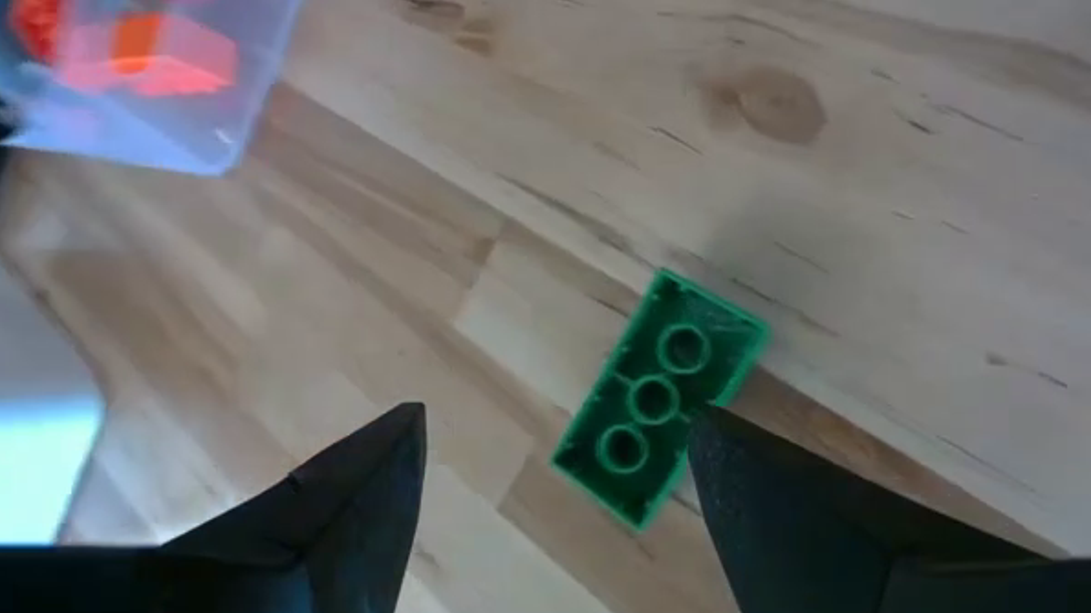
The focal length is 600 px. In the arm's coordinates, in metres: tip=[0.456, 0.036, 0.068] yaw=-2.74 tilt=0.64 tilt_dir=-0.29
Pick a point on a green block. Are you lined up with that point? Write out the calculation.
Green block: pixel (691, 343)
Going straight down, the gripper lands at: (659, 410)
Offset right in the picture ≈ 0.009 m
Offset up in the picture ≈ 0.018 m
Picture right, in the arm's axes = (cos(yaw), sin(yaw)) = (cos(-2.74), sin(-2.74)) = (-0.920, -0.391)
Picture up, in the arm's axes = (-sin(yaw), cos(yaw)) = (0.391, -0.920)
Move = offset right · picture right + offset up · picture up = 0.009 · (-0.920, -0.391) + 0.018 · (0.391, -0.920) = (-0.001, -0.020) m
New position = tip + move = (0.456, 0.036) + (-0.001, -0.020) = (0.455, 0.016) m
Distance to move = √((-0.001)² + (-0.020)²) = 0.02002 m
Lined up (within 0.02 m)? 0.02002 ≥ 0.02, so no
